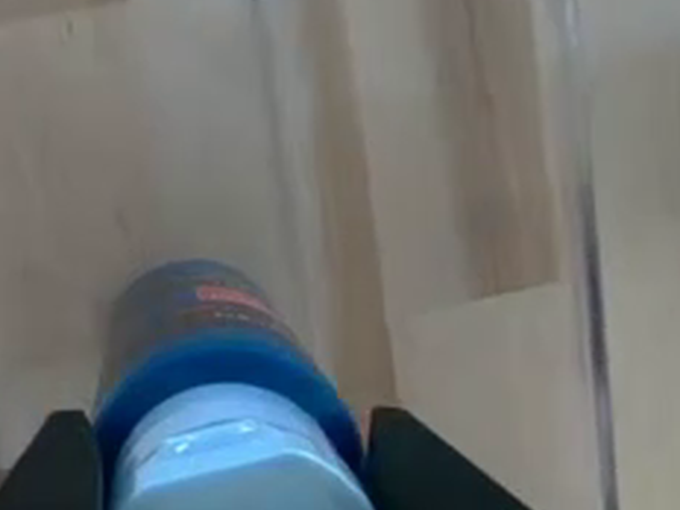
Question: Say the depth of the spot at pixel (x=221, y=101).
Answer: 19.2 centimeters

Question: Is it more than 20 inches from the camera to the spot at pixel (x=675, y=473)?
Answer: no

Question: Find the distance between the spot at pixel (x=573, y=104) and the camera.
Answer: 21.9 centimeters

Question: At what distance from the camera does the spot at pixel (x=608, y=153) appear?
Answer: 22.4 centimeters

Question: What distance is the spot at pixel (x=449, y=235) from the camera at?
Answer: 21.3 centimeters

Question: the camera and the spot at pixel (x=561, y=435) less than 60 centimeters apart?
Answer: yes

